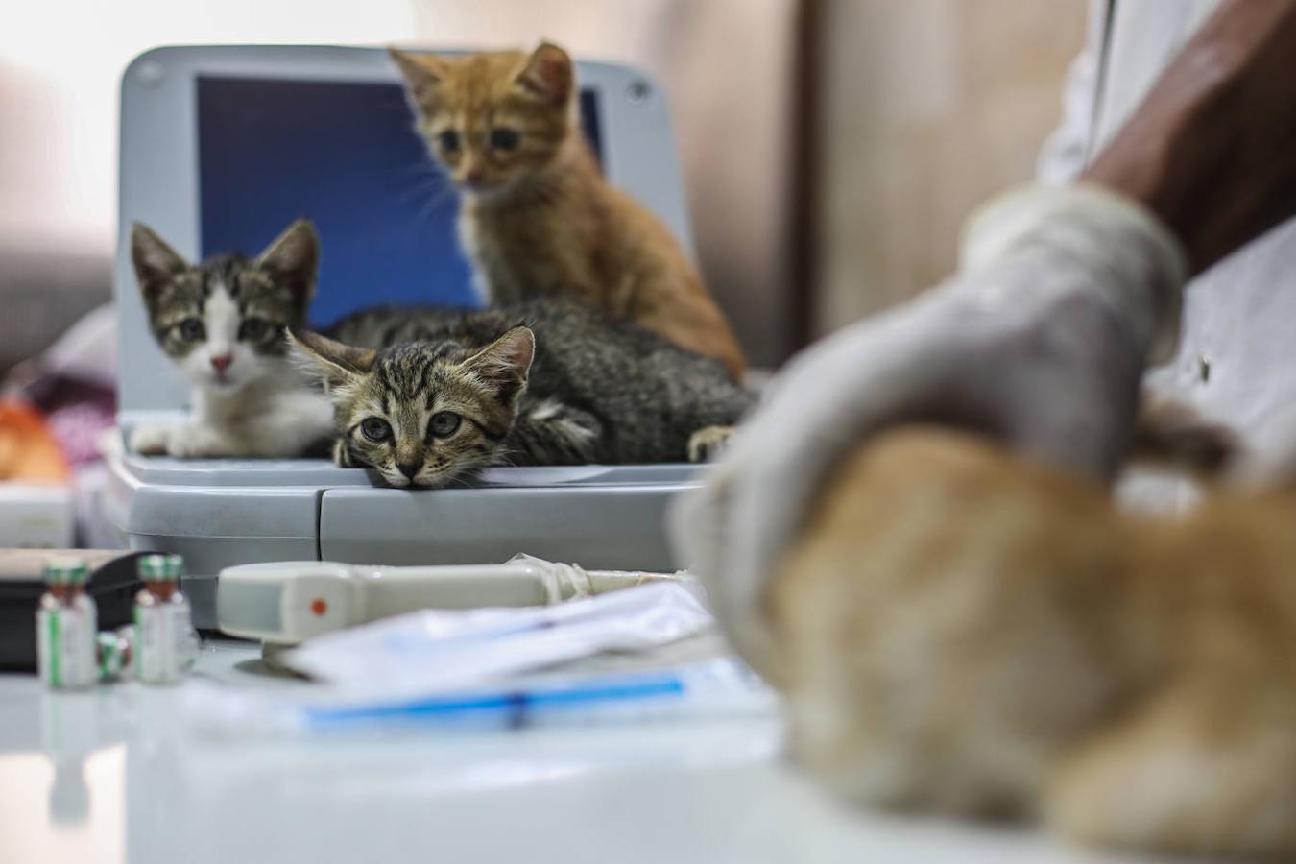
Along the camera's viewing axis, the plastic syringe wrapper @ [492, 668] is 0.497 meters out.
As far as I can tell, point [347, 219] is 0.928 meters from the camera.
The direct distance between the tabby kitten lying down @ [515, 392] and point [347, 219] works out to 0.213 meters.
As far as I can tell, the glass vial @ [162, 622] is 0.554 meters from the camera.
The depth at the tabby kitten lying down @ [515, 392] is 0.766 meters.
The camera is separated from the white latex glove @ [950, 368] by 0.419 meters.
